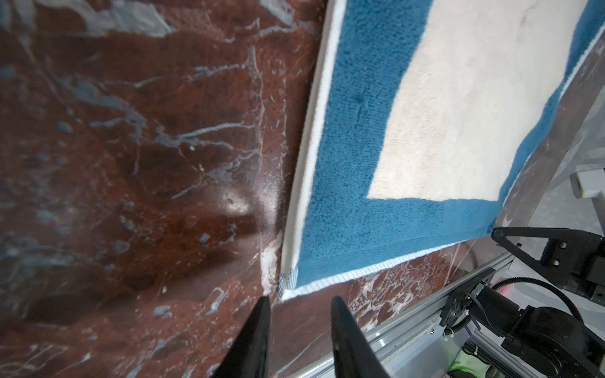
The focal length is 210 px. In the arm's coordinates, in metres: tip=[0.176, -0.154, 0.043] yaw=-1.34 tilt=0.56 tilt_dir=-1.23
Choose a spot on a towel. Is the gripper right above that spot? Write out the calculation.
Towel: at (442, 79)
Where the gripper would land: (266, 260)
Error right in the picture ≈ 0.126 m
Error up in the picture ≈ 0.092 m
Picture right, in the arm's axes = (cos(yaw), sin(yaw)) = (cos(-1.34), sin(-1.34)) = (0.229, -0.973)
Picture up, in the arm's axes = (-sin(yaw), cos(yaw)) = (0.973, 0.229)
Move = error right × picture right + error up × picture up = 0.126 × (0.229, -0.973) + 0.092 × (0.973, 0.229) = (0.118, -0.102) m
Goal = tip + move = (0.176, -0.154) + (0.118, -0.102) = (0.294, -0.256) m
Length of the move = √(0.118² + (-0.102)²) = 0.156 m
Lined up (within 0.02 m)? 0.156 ≥ 0.02, so no
